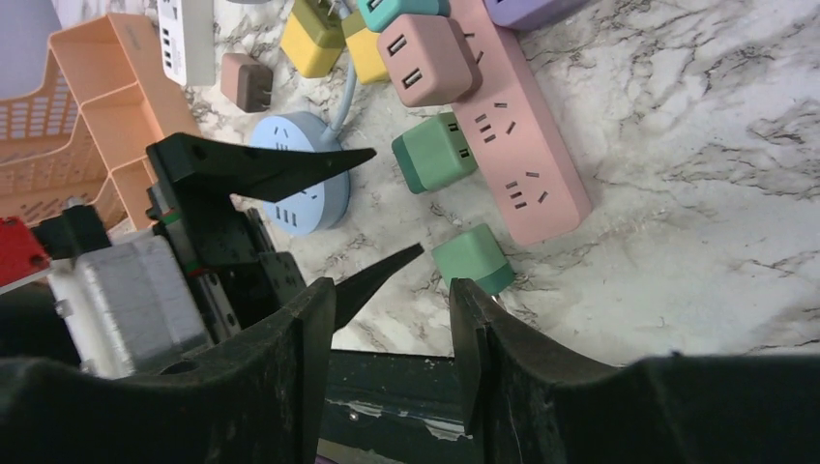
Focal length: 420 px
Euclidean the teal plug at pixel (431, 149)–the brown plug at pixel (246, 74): 0.205 m
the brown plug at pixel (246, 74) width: 0.049 m
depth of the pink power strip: 0.230 m
